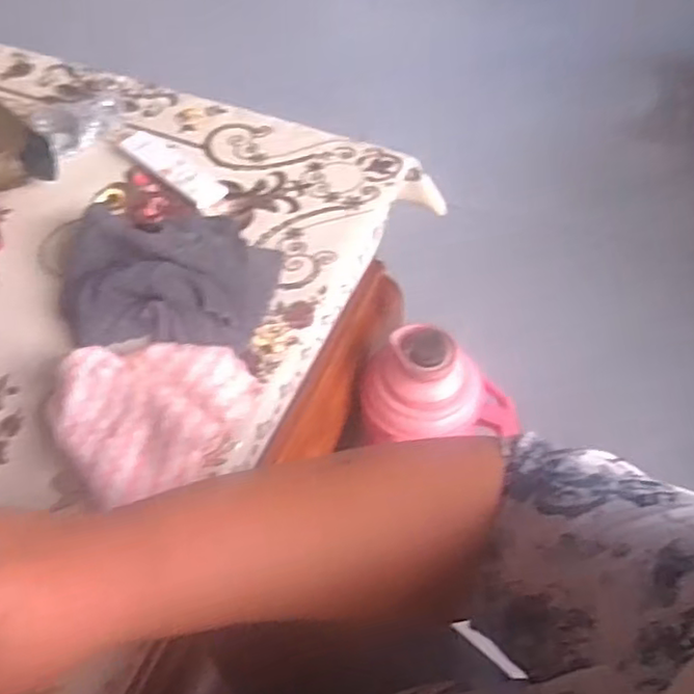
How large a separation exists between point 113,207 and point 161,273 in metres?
0.158

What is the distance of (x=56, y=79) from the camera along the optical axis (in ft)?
2.742

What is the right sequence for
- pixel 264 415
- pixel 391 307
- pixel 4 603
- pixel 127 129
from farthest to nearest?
pixel 391 307
pixel 127 129
pixel 264 415
pixel 4 603

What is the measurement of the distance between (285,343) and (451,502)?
0.941 ft

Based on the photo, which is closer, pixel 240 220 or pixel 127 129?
pixel 240 220

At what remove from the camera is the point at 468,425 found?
2.660 feet

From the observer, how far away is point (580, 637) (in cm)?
25.3

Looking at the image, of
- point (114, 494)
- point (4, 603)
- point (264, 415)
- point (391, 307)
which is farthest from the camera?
point (391, 307)

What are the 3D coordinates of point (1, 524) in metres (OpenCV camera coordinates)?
(-0.134, 0.069, 0.265)

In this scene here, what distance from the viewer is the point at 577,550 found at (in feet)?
0.928

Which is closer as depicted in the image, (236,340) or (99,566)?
(99,566)

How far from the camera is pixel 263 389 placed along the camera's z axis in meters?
0.567

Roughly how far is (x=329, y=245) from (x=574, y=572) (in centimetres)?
45.0

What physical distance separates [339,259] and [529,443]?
33.5cm

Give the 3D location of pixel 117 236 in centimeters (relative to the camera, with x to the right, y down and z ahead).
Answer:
(-20.9, -10.1, 62.0)

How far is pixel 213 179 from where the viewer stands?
2.368ft

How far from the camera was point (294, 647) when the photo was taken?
0.570 metres

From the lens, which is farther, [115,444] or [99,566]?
[115,444]

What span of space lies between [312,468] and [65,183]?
52.3 centimetres

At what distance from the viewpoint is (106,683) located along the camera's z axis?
45.4 cm

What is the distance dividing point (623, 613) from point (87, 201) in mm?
651

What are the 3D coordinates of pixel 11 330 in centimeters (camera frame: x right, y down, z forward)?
(-30.0, -1.5, 61.0)

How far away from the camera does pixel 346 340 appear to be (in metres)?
0.831
